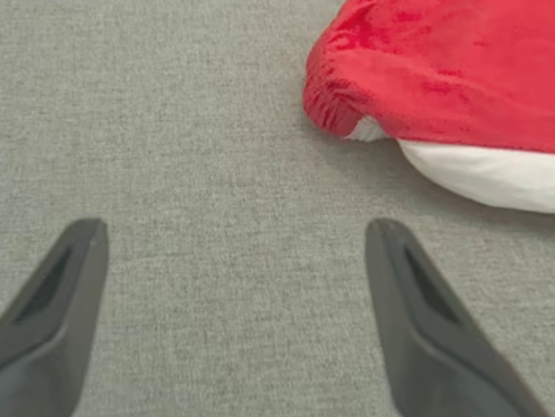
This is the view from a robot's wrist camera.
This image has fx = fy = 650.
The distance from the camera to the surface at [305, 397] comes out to 181mm.
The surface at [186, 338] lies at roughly 187mm from the camera.
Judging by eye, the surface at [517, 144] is 212mm from the camera.
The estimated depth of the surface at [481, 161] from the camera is 210mm.
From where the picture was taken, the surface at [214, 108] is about 252mm away.
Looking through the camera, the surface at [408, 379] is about 86mm away.
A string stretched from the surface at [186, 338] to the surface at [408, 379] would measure 111mm.
